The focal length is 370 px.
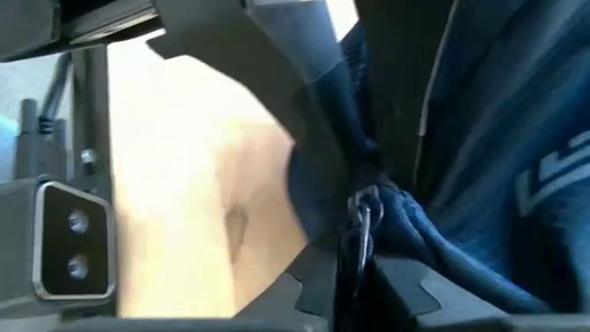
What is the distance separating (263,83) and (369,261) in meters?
0.047

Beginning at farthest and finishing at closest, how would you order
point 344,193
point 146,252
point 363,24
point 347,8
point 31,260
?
point 347,8 → point 146,252 → point 31,260 → point 344,193 → point 363,24

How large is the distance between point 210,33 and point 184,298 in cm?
12.8

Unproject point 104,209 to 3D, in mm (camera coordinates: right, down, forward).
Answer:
(-84, 19, 167)

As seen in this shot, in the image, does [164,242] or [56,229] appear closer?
[56,229]

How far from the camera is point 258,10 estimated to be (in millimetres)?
74

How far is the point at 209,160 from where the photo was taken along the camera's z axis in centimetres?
19.1

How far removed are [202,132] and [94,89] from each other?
6.7 cm

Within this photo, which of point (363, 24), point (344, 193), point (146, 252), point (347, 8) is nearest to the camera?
point (363, 24)

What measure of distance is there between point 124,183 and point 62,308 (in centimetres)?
6.9

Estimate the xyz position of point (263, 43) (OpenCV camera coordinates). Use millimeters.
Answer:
(-7, -25, 78)

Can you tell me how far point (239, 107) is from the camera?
201mm

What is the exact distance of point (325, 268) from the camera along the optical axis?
7.4cm

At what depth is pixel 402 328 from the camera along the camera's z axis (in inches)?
2.46

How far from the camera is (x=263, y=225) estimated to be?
178 millimetres

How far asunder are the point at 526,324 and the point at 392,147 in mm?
59

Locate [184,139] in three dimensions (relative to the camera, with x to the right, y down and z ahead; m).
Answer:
(-0.057, -0.013, 0.196)

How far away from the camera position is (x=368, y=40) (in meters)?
0.075

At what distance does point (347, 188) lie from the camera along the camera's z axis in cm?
9.6

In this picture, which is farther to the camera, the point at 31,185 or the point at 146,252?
the point at 146,252

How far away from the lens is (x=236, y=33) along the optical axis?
7.7cm
